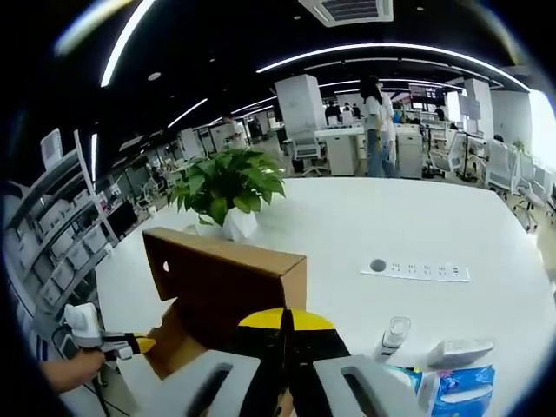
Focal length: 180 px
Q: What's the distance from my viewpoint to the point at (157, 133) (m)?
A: Approximately 4.590 m.
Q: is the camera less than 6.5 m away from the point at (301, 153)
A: Yes.
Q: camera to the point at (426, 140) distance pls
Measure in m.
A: Approximately 2.201 m.
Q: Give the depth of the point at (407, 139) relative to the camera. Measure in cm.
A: Approximately 215.8 cm.
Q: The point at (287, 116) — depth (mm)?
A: Approximately 4876 mm.
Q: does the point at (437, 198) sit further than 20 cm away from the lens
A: Yes.
